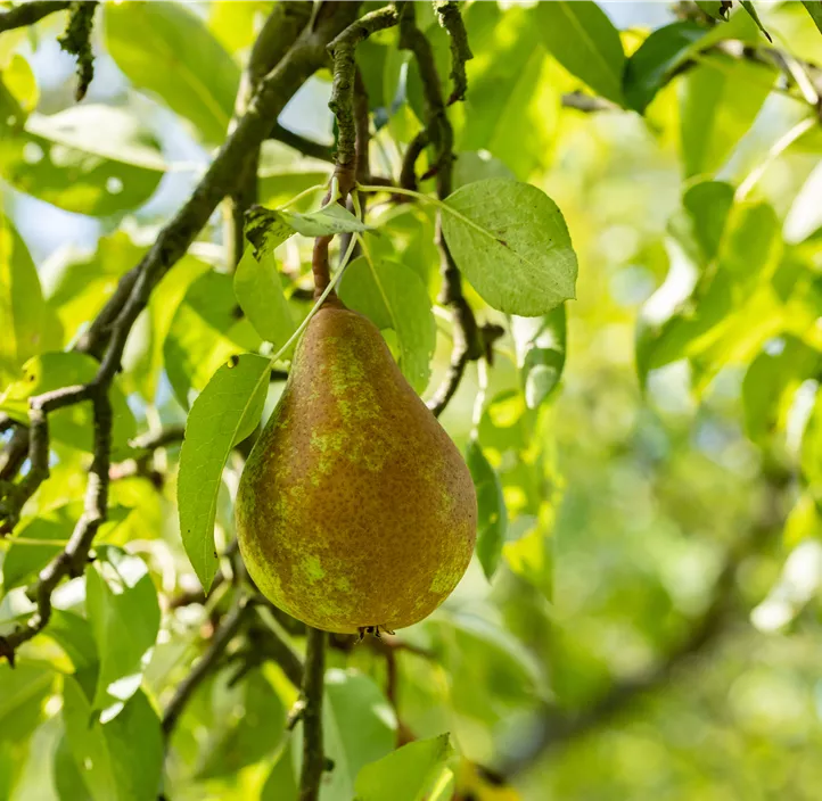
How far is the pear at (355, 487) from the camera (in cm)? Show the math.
Endpoints: (338, 300), (338, 633)
True span ≈ 8.5 cm
Span in pixels = 633 - 300 = 333 px
Focal length ≈ 2860 px
Depth = focal length * true span / span in pixels = 2860 * 8.5 / 333 = 73.0 cm
